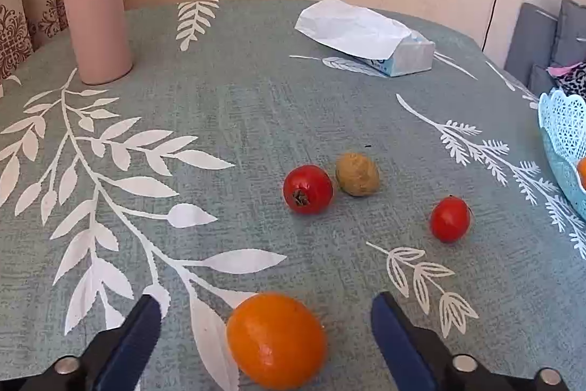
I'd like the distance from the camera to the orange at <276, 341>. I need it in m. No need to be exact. 0.11 m.
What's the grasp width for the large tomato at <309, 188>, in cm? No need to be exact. 3 cm.
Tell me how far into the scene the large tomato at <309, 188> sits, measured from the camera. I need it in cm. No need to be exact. 18 cm.
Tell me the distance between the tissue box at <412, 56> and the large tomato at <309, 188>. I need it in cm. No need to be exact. 27 cm.
